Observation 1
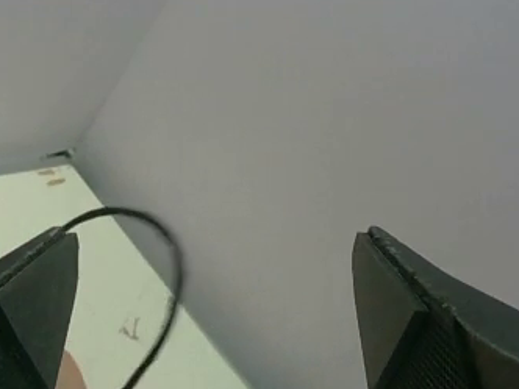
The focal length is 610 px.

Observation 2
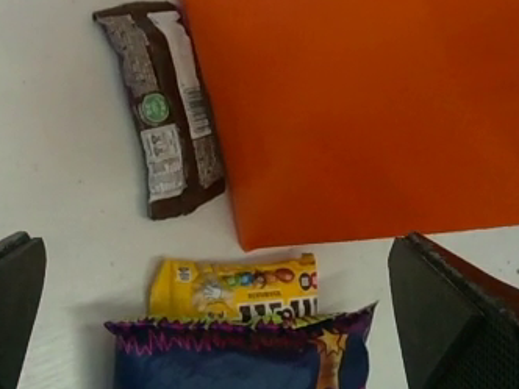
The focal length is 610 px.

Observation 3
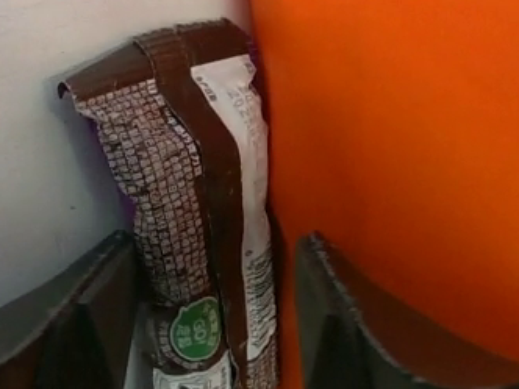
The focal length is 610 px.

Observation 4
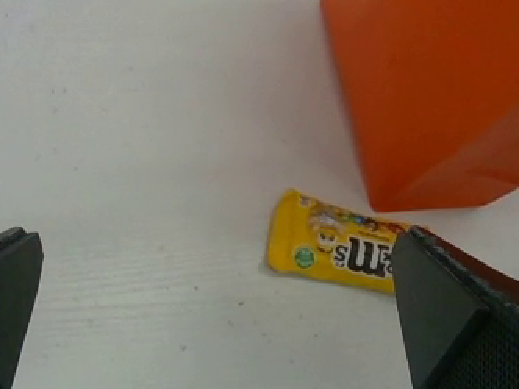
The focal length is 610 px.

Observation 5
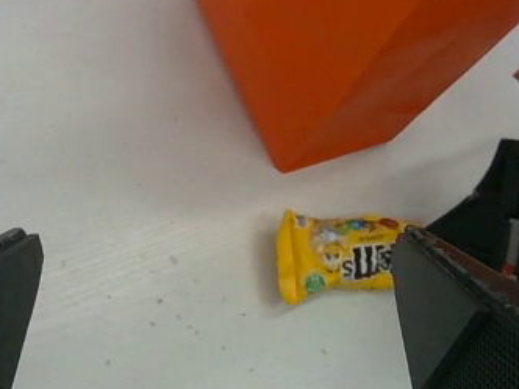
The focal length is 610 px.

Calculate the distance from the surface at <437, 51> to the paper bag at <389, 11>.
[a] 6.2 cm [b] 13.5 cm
[a]

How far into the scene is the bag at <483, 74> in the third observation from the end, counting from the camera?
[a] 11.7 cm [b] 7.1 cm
[a]

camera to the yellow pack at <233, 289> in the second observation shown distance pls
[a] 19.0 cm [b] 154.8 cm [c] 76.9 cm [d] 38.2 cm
[d]

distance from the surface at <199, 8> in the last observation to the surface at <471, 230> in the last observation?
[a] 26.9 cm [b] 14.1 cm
[a]

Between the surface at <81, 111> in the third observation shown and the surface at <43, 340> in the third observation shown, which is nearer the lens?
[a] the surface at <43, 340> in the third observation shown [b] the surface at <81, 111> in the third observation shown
[a]

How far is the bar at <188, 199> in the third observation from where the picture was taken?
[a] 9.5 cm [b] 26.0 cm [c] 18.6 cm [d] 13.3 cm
[d]

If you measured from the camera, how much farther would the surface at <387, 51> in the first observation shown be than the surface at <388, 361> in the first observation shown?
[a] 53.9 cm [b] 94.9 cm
[a]

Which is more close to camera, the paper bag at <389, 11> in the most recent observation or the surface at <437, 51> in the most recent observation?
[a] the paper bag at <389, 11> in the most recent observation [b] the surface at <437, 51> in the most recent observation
[a]

